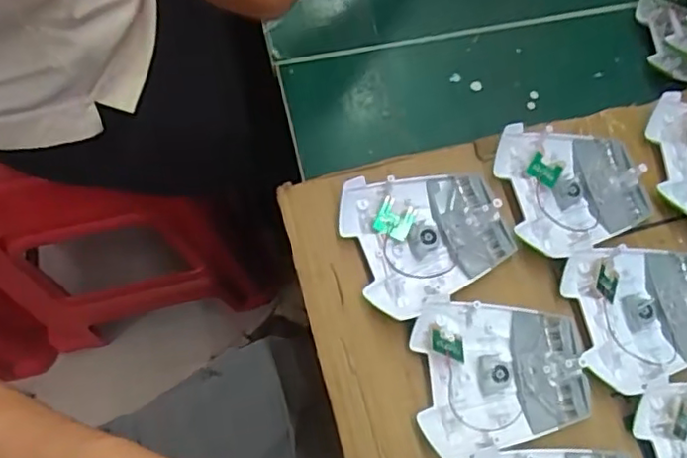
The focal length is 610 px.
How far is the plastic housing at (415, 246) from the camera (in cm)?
42.2
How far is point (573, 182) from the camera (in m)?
0.431
